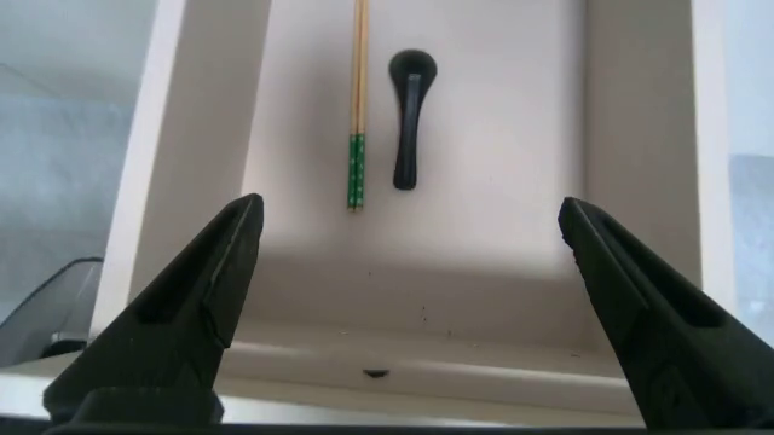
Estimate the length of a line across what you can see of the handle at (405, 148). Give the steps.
Physical size ≈ 11.2 cm
Edges: (404, 189), (409, 75)
Size in the image = √((409 - 404)² + (189 - 75)²) = 114 px
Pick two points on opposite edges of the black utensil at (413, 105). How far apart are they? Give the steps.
Physical size ≈ 13.9 cm
Edges: (413, 50), (413, 187)
Size in the image = 187 - 50 = 137 px
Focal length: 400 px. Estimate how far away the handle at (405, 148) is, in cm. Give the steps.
Depth = focal length · physical size / size in the image = 400 · 11.2 / 114 = 39.3 cm
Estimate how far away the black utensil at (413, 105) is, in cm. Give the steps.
Depth = focal length · physical size / size in the image = 400 · 13.9 / 137 = 40.6 cm
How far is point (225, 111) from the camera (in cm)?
33.9
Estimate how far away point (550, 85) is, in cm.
39.4
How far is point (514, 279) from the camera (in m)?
0.363
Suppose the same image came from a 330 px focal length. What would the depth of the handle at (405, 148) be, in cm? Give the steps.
Depth = focal length · physical size / size in the image = 330 · 11.2 / 114 = 32.4 cm
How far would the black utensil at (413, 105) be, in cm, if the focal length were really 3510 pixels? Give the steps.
Depth = focal length · physical size / size in the image = 3510 · 13.9 / 137 = 356.1 cm
